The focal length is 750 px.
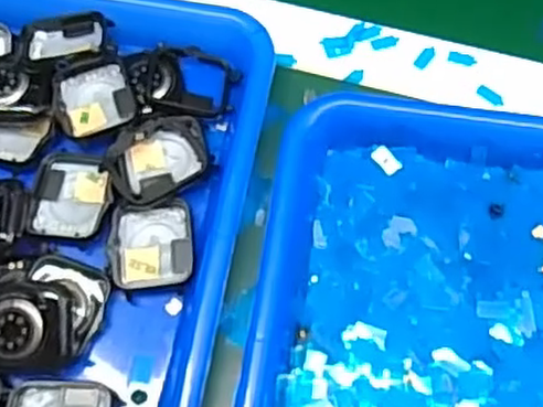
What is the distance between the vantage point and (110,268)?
35.9cm

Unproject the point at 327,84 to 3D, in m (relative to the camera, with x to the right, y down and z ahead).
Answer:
(0.031, -0.066, 0.404)

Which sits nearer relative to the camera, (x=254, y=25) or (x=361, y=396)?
(x=361, y=396)

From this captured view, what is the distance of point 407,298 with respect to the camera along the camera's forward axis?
35.5cm

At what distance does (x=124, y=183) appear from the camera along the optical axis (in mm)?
378

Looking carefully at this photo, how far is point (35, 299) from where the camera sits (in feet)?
1.119

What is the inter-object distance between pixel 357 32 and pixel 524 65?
9.7 cm

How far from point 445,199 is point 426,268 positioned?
0.037 m

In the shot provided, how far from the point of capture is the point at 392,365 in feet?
1.128

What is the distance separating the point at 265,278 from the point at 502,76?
6.92 inches

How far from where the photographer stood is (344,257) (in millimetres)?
365

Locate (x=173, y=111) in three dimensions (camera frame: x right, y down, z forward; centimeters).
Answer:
(-4.8, -4.7, 38.5)

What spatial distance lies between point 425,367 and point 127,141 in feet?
0.584

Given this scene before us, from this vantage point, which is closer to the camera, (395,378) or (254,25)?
(395,378)

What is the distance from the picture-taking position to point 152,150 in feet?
1.271

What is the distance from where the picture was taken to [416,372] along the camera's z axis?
34.3cm

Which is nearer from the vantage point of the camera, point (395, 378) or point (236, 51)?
point (395, 378)

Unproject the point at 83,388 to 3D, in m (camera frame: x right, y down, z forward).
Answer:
(-0.079, 0.078, 0.347)

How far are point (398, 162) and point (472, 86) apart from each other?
6.6 centimetres

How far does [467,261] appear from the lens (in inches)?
14.13

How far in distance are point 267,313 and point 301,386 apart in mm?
36
